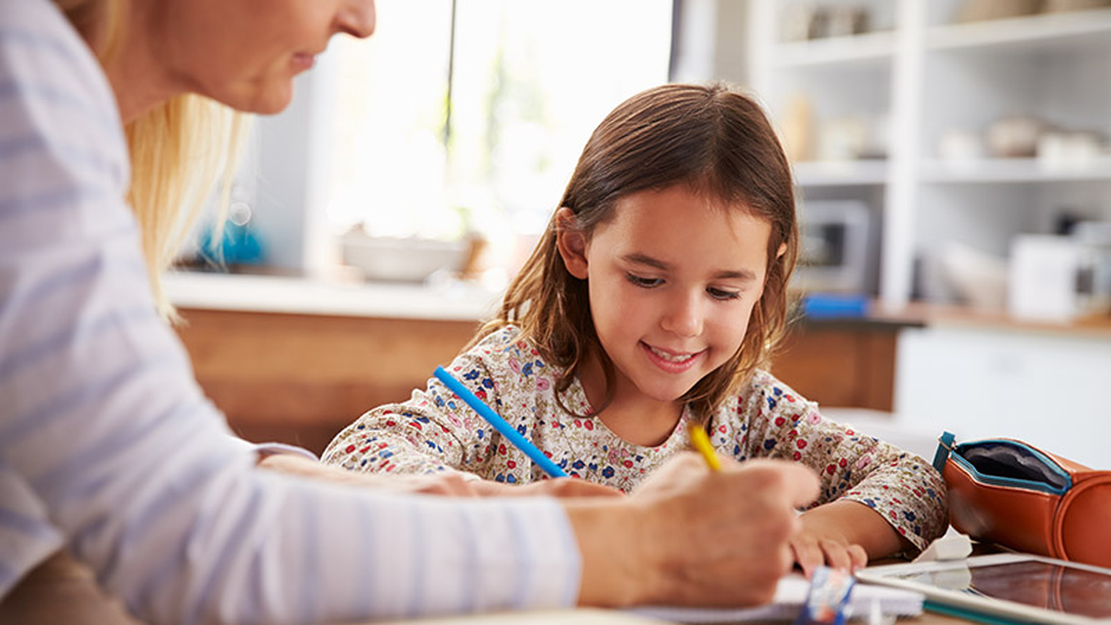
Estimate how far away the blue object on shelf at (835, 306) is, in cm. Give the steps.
Opposite edges: (801, 306), (869, 306)
True size ≈ 16.4 cm
Apparent size = 869 − 801 = 68 px
Focal length ≈ 1130 px
Distance = focal length × true size / apparent size = 1130 × 16.4 / 68 = 272.5 cm
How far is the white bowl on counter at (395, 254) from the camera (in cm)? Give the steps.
Opposite edges: (340, 252), (461, 263)
True size ≈ 32.2 cm
Apparent size = √((461 − 340)² + (263 − 252)²) = 121 px
Distance = focal length × true size / apparent size = 1130 × 32.2 / 121 = 300.7 cm
